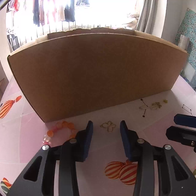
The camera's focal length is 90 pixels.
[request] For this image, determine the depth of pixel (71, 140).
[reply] roughly 7.8 cm
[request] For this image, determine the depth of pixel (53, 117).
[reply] roughly 12.9 cm
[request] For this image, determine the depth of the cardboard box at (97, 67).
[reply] roughly 9.4 cm
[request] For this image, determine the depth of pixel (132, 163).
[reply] roughly 9.2 cm
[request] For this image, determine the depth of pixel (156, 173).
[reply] roughly 7.4 cm
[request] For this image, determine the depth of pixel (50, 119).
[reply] roughly 13.1 cm
